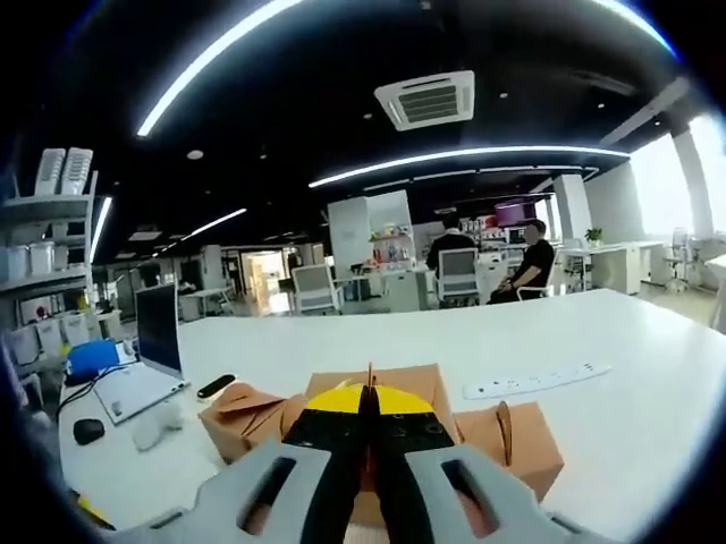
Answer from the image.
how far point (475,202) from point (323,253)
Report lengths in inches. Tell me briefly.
As the crow flies, point (475,202) to point (323,253) is 150.2 inches.

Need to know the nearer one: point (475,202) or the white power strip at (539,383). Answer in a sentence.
The nearer to the camera, of point (475,202) and the white power strip at (539,383), is the white power strip at (539,383).

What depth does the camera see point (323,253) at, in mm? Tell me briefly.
Point (323,253) has a depth from the camera of 5015 millimetres.

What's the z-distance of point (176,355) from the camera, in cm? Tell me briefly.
Point (176,355) lies at roughly 42.4 centimetres from the camera.

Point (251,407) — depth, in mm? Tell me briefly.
The camera is separated from point (251,407) by 239 millimetres.

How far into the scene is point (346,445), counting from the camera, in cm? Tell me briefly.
The depth of point (346,445) is 5.9 centimetres.

